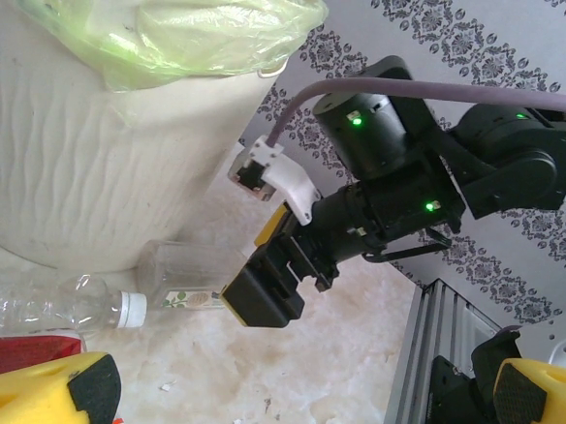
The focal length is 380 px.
> If the right half of the photo were blacked out, could you still see the white-capped bottle seen at (68, 301)?
Yes.
> A hand reaching in from which edge of the photo is less likely to knock the white-capped bottle seen at (68, 301), right or left?
Right.
